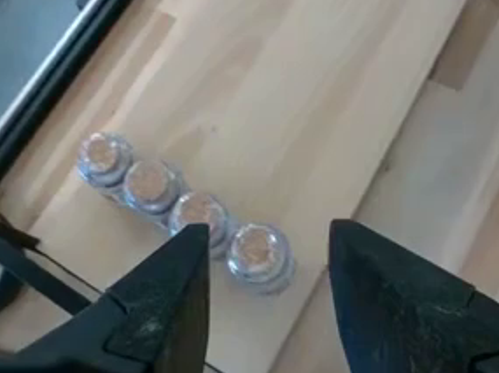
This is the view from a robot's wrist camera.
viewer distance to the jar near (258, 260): 0.35 m.
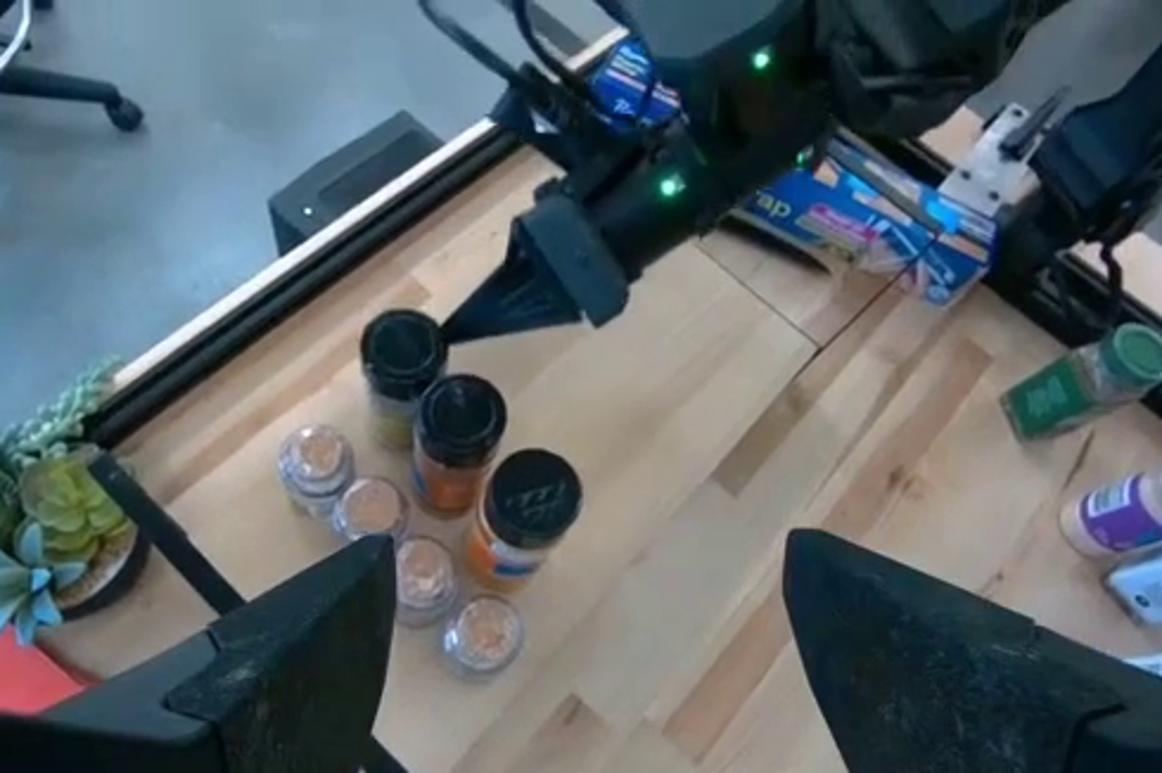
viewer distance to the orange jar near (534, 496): 0.36 m.
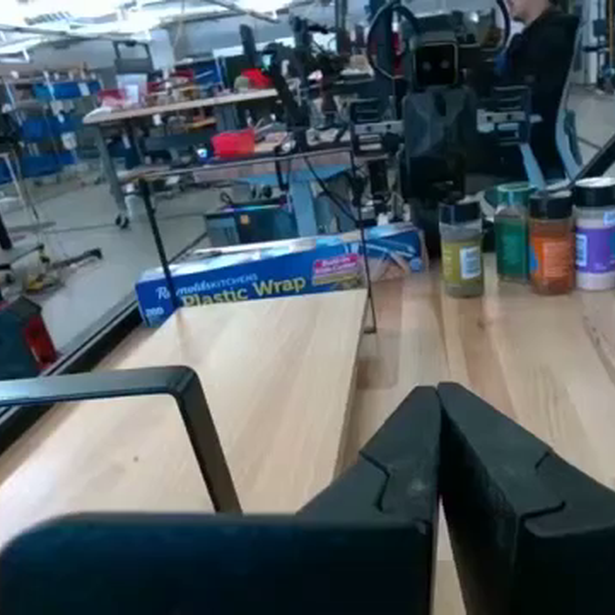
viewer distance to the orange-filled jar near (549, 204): 0.56 m.
